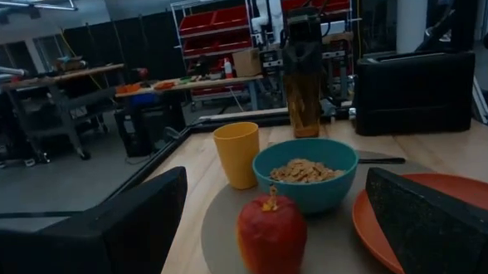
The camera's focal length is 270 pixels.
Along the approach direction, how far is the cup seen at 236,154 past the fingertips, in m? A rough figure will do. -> 0.31
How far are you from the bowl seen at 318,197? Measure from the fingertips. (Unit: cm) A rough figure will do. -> 24
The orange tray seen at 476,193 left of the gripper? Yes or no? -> No.
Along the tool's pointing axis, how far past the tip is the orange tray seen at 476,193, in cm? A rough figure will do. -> 20
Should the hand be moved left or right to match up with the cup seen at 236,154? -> left
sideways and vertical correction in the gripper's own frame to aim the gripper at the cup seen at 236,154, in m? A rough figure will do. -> 0.05 left and 0.12 down
